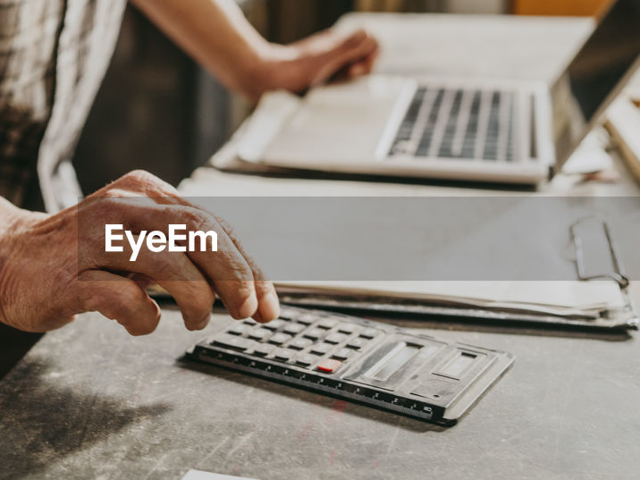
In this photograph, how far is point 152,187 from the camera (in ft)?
2.31

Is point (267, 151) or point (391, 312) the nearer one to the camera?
point (391, 312)

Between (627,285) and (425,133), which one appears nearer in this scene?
(627,285)

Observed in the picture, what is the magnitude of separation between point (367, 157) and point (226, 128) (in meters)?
1.58

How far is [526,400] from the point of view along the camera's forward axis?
0.66 meters

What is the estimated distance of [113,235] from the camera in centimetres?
64

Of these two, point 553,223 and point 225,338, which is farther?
point 553,223

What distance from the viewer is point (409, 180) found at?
107 centimetres

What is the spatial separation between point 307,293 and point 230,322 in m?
0.07

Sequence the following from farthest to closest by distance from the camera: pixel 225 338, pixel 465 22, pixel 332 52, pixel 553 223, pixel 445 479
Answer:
pixel 465 22 > pixel 332 52 > pixel 553 223 > pixel 225 338 > pixel 445 479

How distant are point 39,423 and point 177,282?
14cm

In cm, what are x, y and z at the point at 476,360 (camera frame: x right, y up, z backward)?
(12, -9, -69)

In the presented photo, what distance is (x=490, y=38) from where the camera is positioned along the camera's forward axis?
179 centimetres

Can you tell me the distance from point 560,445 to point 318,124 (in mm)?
678

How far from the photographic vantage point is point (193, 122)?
7.92 ft

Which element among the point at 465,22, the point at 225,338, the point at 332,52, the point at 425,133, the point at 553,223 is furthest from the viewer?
the point at 465,22

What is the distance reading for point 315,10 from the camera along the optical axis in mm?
3316

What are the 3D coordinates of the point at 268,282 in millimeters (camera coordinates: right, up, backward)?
(-39, -32, -685)

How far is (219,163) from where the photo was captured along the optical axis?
1.11 metres

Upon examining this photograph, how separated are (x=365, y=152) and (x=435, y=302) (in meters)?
0.36

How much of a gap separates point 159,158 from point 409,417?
195cm

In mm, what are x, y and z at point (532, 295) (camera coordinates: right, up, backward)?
(180, -47, -785)

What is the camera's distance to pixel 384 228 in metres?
0.93
